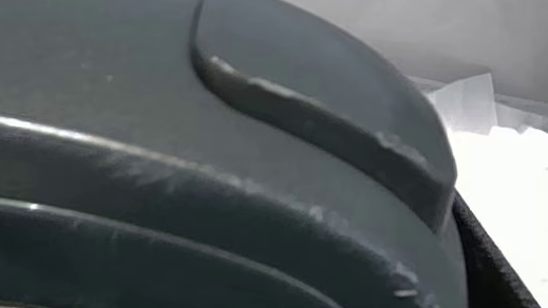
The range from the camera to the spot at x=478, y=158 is 37.6cm.
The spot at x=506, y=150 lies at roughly 37.9cm from the camera.
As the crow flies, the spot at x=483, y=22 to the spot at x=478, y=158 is 8.2cm.
